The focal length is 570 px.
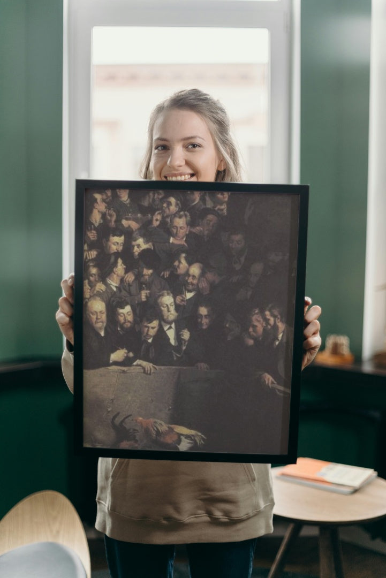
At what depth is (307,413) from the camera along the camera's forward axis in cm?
244

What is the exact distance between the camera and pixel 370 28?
244 centimetres

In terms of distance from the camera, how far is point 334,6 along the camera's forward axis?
99.1 inches

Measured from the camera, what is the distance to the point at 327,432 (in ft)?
8.43

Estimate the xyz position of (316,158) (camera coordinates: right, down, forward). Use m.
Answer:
(0.56, -0.59, 2.57)

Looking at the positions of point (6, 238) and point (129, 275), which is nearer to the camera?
point (129, 275)

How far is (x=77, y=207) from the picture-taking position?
0.92 meters

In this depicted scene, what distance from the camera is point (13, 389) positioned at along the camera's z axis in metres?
2.40

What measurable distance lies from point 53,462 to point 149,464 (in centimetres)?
162

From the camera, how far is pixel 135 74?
8.48 feet

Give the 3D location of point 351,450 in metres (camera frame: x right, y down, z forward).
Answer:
(0.70, 0.72, 2.51)

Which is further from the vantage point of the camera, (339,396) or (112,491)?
(339,396)

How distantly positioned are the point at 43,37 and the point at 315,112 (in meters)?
1.24

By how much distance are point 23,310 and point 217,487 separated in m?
1.72

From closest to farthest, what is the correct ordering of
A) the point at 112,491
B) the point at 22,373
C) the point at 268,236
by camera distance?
the point at 268,236 < the point at 112,491 < the point at 22,373

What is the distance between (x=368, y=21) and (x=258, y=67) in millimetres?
501

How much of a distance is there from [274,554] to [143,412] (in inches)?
74.7

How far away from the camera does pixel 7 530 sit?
887 millimetres

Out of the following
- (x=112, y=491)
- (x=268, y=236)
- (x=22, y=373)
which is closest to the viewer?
(x=268, y=236)

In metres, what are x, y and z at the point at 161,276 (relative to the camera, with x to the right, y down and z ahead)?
(-0.05, -0.02, 0.92)

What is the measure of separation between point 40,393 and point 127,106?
1353 mm

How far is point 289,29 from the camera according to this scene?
2.54 meters

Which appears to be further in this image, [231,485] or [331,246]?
[331,246]
